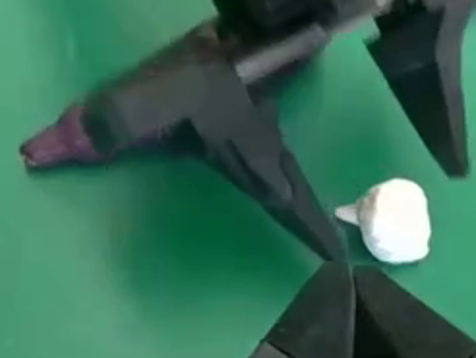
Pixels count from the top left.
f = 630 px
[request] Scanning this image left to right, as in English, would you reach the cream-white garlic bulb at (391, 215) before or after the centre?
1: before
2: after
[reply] 2: after
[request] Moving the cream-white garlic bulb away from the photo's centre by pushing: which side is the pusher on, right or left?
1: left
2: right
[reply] 1: left
